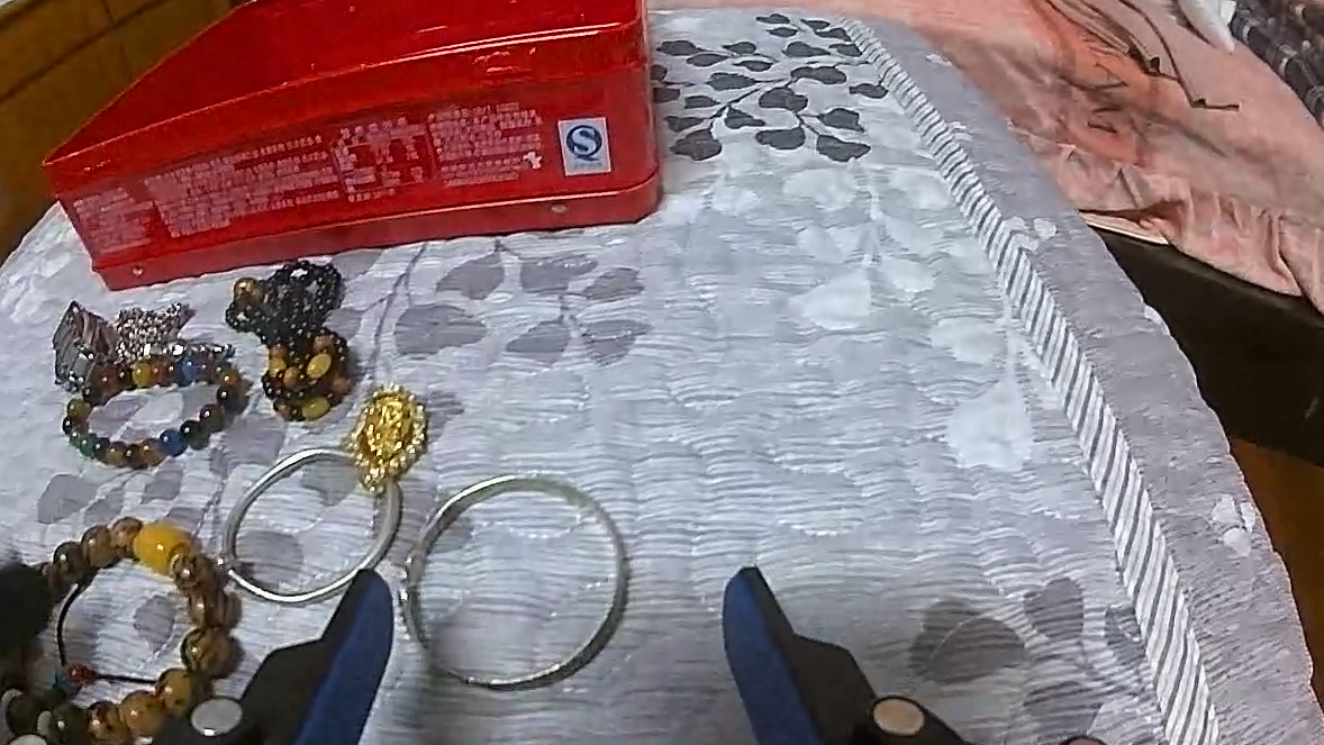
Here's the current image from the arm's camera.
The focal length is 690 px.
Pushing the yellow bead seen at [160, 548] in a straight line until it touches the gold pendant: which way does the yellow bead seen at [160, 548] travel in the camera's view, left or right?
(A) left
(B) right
B
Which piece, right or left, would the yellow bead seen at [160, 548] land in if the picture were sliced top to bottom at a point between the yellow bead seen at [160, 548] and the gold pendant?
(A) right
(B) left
B
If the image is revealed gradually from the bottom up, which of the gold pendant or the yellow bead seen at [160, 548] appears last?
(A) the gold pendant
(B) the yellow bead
A
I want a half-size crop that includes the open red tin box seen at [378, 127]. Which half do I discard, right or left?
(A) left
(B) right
B
